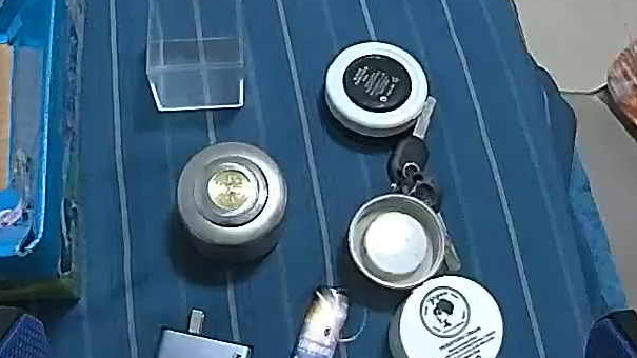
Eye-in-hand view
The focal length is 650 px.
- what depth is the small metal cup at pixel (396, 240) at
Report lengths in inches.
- About 16.0 inches.
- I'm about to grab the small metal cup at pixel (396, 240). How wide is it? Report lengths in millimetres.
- It's about 63 millimetres across.
